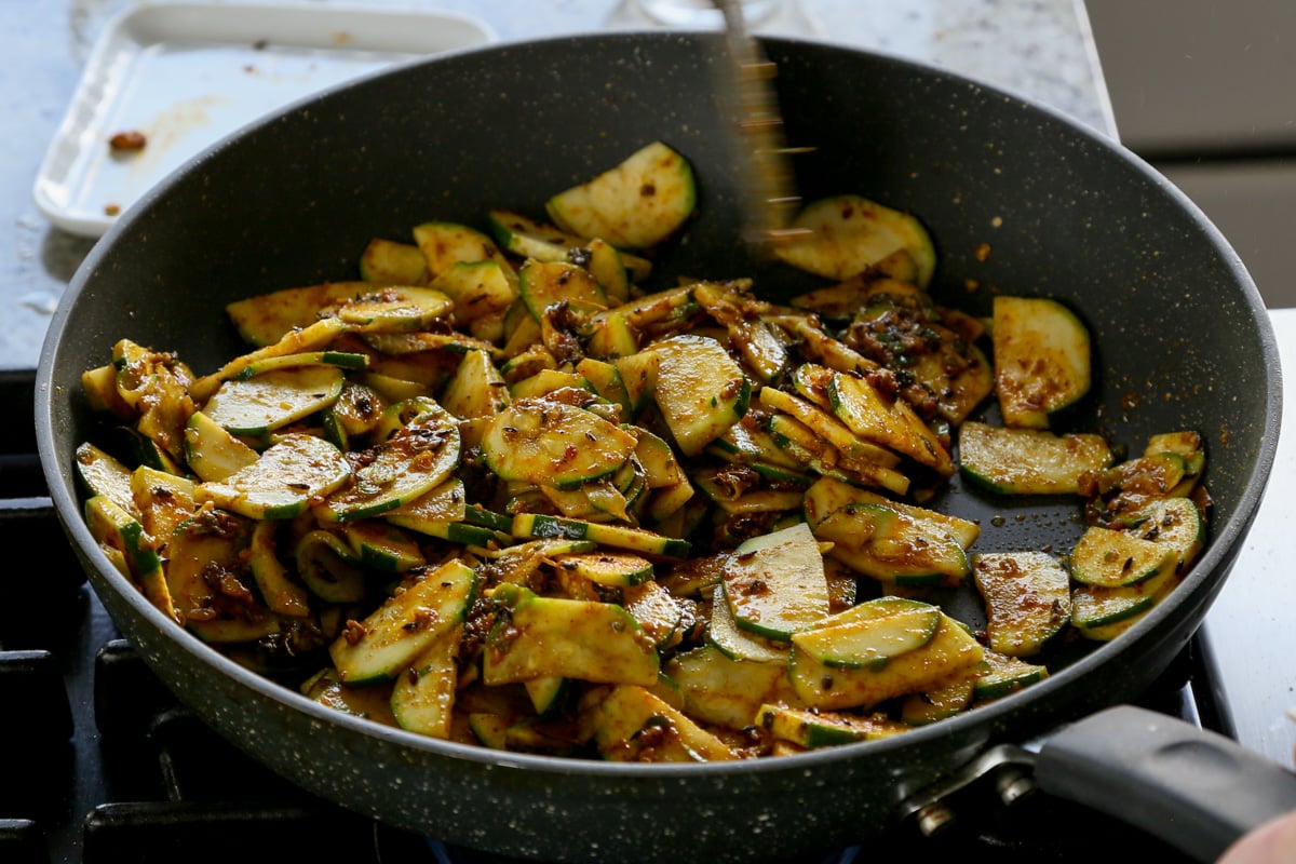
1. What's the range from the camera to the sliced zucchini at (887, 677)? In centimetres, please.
approx. 52.7cm
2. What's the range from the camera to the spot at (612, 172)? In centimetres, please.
approx. 68.3cm
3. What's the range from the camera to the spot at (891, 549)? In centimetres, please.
approx. 58.4cm
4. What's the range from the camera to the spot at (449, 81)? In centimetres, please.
approx. 67.2cm
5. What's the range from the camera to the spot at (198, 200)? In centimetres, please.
approx. 63.3cm
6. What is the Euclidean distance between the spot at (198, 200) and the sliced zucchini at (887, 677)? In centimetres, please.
approx. 26.7cm
